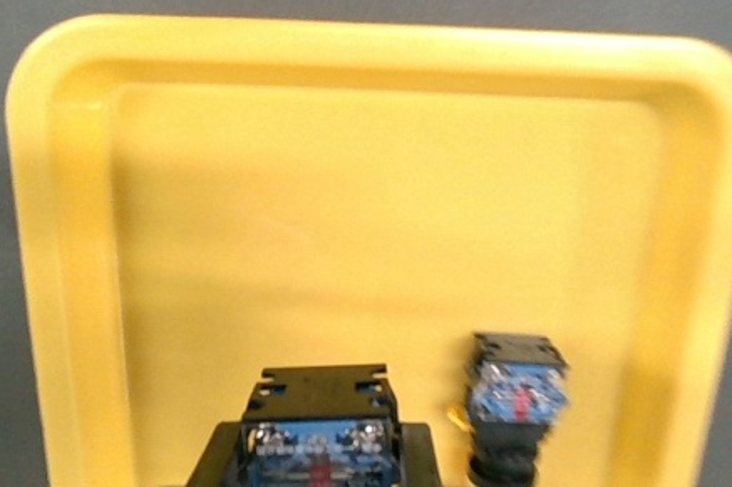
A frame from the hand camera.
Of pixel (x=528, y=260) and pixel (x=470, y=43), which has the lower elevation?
Of pixel (x=528, y=260) and pixel (x=470, y=43), pixel (x=528, y=260) is lower.

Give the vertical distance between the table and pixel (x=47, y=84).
Pixel (x=47, y=84) is 3.4 centimetres above the table.

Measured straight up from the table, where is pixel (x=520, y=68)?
Relative to the table, the height of pixel (x=520, y=68) is 2.9 centimetres.

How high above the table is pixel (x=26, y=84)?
Measured up from the table, pixel (x=26, y=84) is at 3.4 centimetres.

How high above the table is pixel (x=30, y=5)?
Pixel (x=30, y=5) is 0.0 centimetres above the table.

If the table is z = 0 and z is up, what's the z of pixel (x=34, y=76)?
Relative to the table, the height of pixel (x=34, y=76) is 3.4 centimetres.

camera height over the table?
The lens's height over the table is 25.8 centimetres.

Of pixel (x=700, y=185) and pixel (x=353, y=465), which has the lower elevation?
The one that's lower is pixel (x=700, y=185).

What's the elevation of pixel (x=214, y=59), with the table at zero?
Pixel (x=214, y=59) is 3.2 centimetres above the table.

